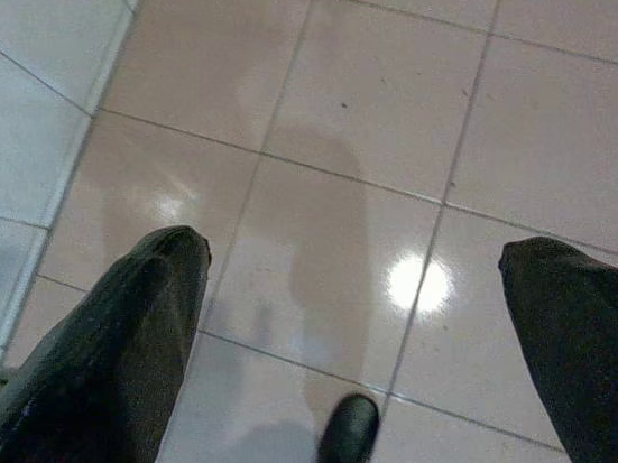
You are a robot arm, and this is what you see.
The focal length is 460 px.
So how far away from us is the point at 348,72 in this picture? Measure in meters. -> 0.702 meters
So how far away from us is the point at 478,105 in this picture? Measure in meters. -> 0.683 meters
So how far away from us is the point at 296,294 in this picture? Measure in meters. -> 0.664 meters
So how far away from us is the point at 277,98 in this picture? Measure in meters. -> 0.706 meters
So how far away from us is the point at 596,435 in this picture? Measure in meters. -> 0.072 meters
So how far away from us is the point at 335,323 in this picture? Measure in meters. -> 0.654 meters
